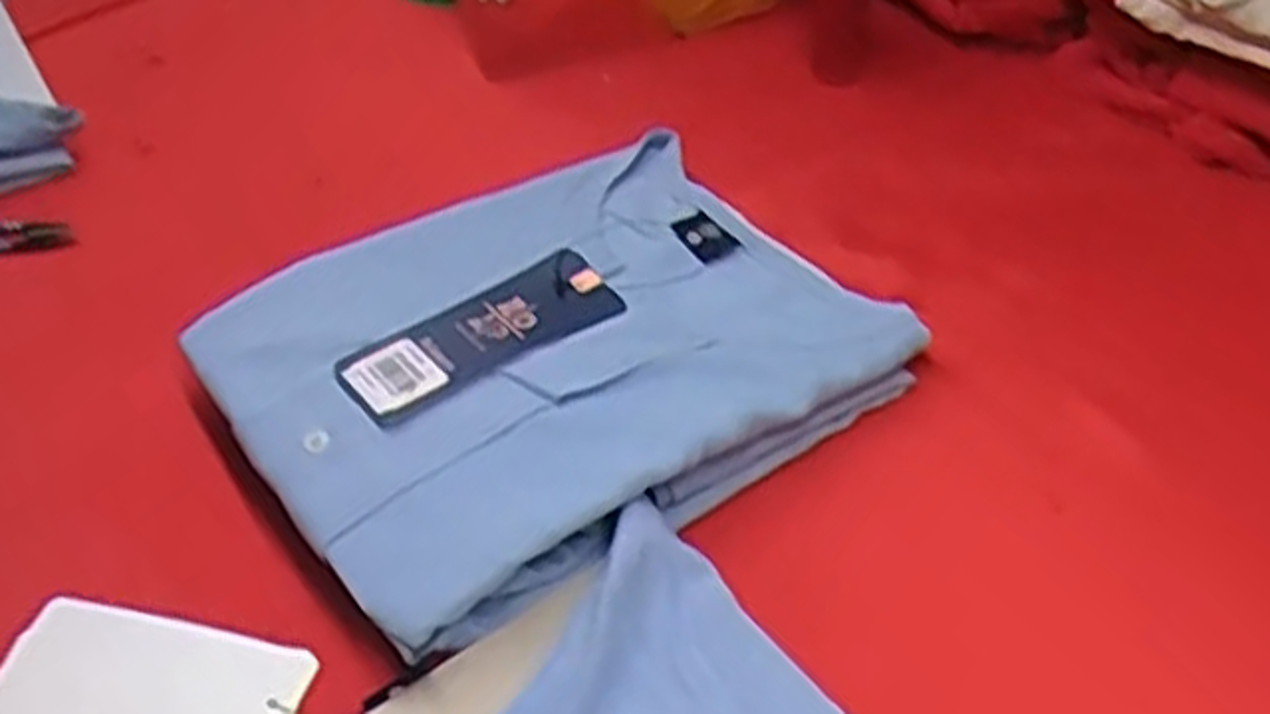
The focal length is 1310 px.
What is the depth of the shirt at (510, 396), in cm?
56.3
